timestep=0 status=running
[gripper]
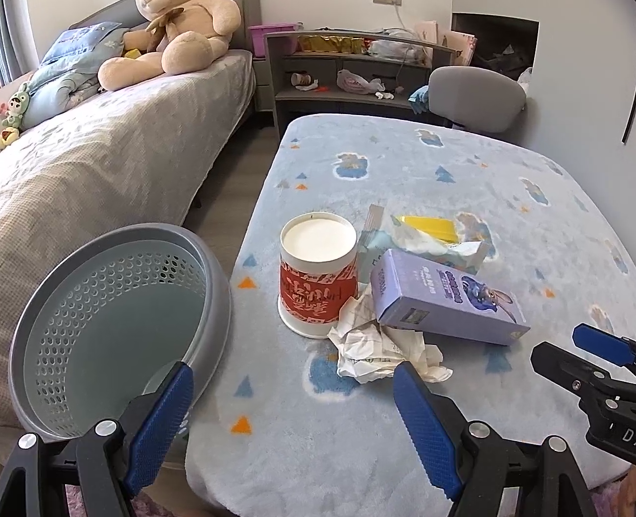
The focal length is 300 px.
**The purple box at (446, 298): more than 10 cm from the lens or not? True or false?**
true

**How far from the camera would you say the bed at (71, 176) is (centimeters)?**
~43.2 cm

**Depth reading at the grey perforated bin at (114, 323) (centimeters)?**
~34.8 cm

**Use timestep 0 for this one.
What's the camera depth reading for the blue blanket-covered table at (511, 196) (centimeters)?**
~41.8 cm

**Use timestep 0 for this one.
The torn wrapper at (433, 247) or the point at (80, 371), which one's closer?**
the torn wrapper at (433, 247)

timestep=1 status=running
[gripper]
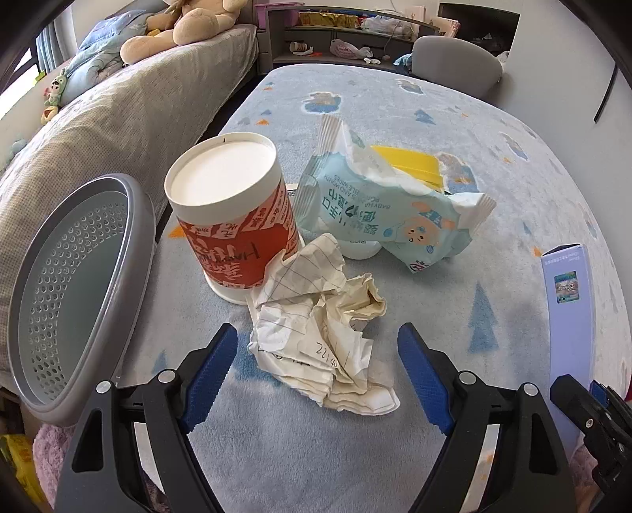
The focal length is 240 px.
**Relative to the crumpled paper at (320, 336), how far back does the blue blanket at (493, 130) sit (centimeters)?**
~19.5 cm

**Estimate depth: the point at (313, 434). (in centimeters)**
~11.2 cm

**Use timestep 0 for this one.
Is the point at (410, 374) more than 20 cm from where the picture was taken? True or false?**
false

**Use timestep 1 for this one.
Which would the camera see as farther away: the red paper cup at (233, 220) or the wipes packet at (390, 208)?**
the wipes packet

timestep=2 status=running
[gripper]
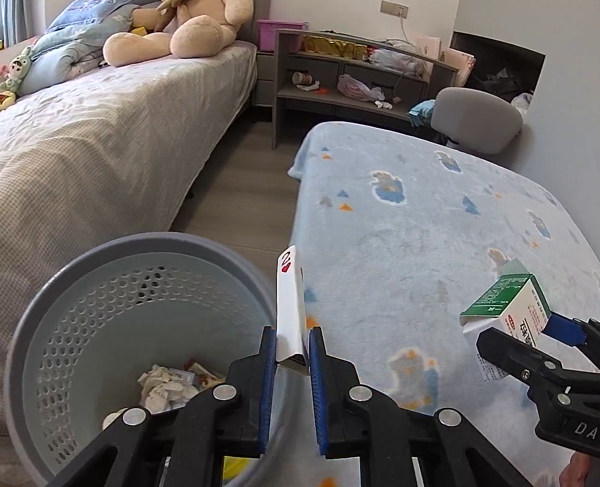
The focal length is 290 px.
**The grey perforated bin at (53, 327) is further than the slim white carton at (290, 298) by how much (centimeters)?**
~6.2 cm

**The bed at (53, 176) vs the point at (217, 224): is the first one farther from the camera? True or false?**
false

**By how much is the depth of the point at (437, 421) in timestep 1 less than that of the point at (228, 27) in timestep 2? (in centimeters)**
100.6 cm

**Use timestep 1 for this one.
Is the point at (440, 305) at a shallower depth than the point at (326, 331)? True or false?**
false

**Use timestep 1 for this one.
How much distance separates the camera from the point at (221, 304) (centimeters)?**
~14.6 cm

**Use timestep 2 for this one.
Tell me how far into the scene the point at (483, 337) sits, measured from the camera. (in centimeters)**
~13.2 cm

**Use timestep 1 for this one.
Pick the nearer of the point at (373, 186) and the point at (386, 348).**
the point at (373, 186)

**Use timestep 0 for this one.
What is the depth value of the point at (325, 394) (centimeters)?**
~20.7 cm

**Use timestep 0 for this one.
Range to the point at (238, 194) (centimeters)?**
~116.5 cm

